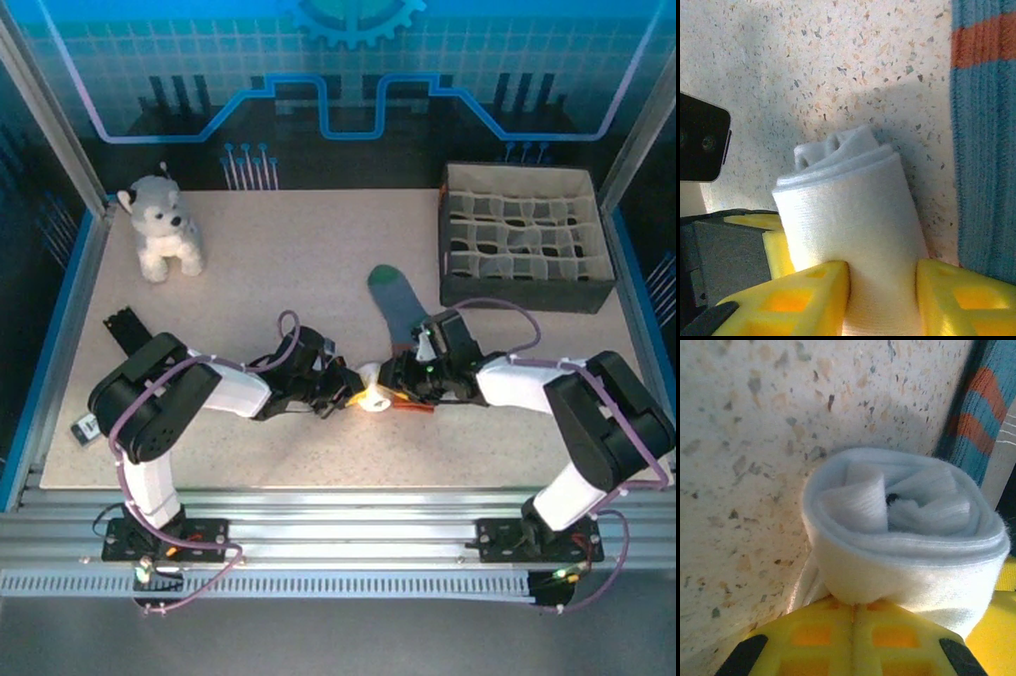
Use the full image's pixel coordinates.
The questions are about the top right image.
The roll at <853, 210> lies roughly 26 mm from the fingertips.
